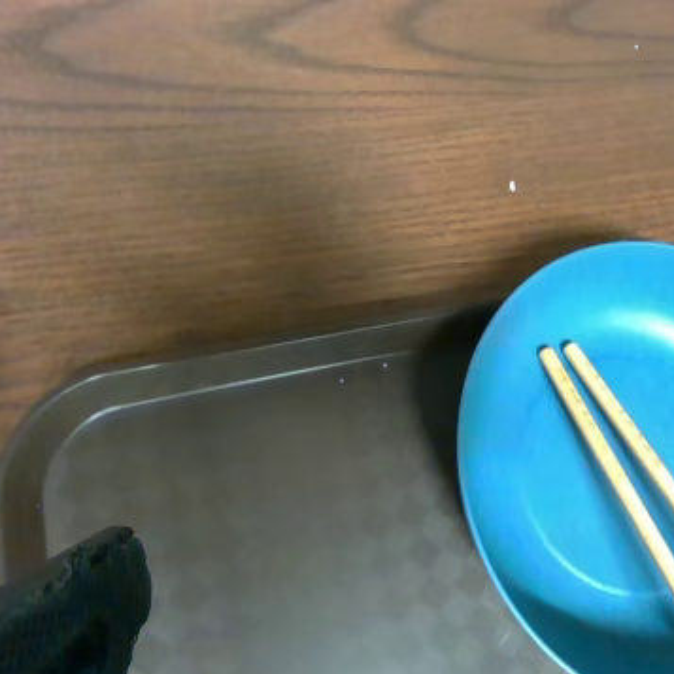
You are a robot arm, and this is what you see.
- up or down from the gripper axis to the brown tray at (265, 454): down
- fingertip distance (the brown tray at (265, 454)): 18.7 centimetres
